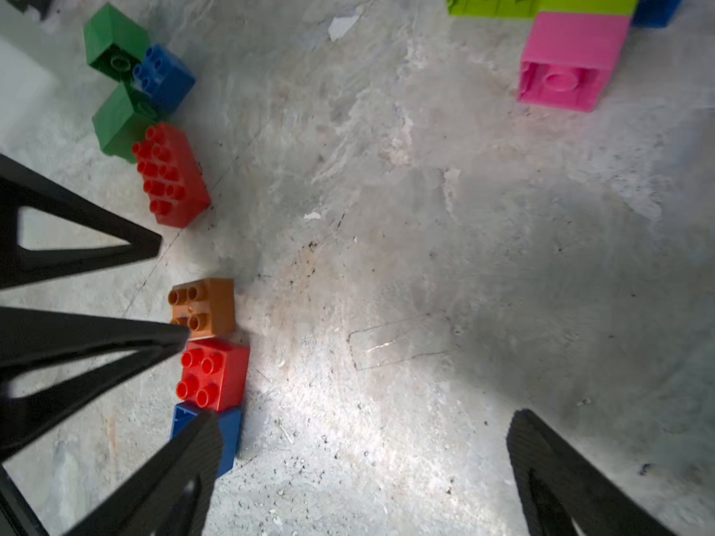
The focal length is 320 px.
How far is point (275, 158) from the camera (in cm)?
20.9
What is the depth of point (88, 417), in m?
0.24
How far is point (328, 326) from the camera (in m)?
0.18
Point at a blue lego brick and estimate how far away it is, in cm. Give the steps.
Pixel: (164, 78)
Edge pixels: (148, 97), (177, 58)
Size in the image = √((177 − 148)² + (97 − 58)²) = 49 px
Real size ≈ 3.4 cm
Distance = focal length × real size ÷ size in the image = 320 × 3.4 ÷ 49 = 22.2 cm
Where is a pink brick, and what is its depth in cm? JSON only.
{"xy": [571, 54], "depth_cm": 12.6}
